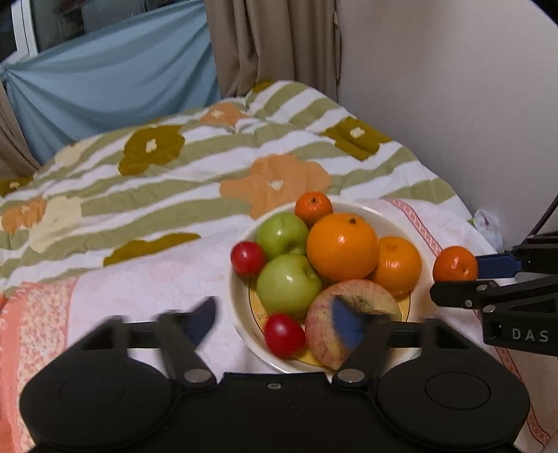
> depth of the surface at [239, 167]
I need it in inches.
Looks like 28 in.
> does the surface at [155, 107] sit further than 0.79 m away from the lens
yes
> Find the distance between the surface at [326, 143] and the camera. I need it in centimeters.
The depth is 73 cm.
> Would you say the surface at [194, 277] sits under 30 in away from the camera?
yes
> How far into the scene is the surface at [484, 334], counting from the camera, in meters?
Maybe 0.09 m.
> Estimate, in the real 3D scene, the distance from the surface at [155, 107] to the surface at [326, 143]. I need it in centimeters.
Close to 98 cm.
